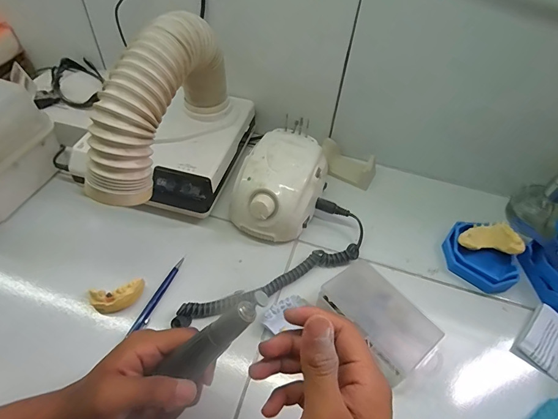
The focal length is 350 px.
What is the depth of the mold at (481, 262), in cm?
43.9
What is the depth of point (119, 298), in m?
0.371
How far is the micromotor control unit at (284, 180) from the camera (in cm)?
46.4
